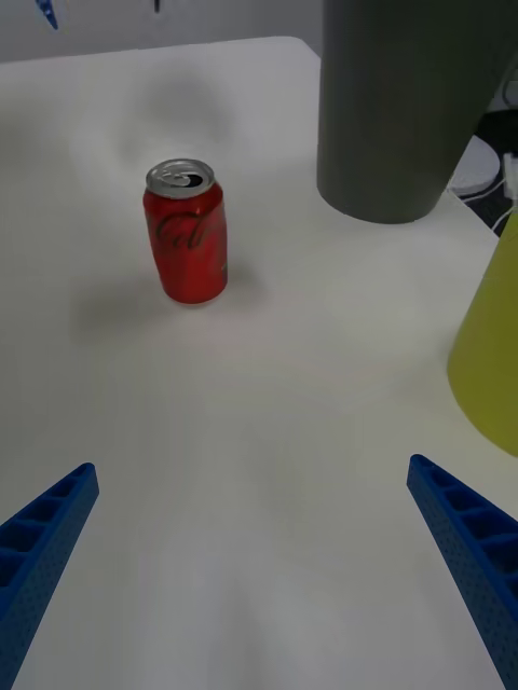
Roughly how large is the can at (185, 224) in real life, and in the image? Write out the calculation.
Actual size: about 13.1 cm
Endpoints: (179, 158), (194, 303)
Size in the image = sqrt((194 - 179)^2 + (303 - 158)^2) = 146 px
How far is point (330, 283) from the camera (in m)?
0.445
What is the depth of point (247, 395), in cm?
35.9
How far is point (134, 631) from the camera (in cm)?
25.2
